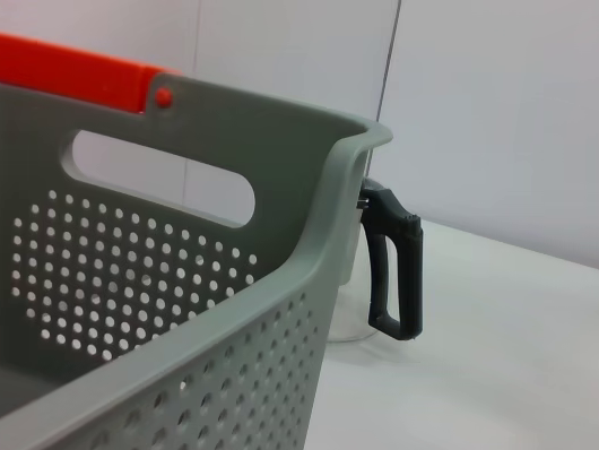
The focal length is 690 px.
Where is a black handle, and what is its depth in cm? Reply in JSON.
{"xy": [385, 217], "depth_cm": 47.4}
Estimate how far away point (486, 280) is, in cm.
70.3
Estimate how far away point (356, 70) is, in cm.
81.5
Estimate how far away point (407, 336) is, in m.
0.49
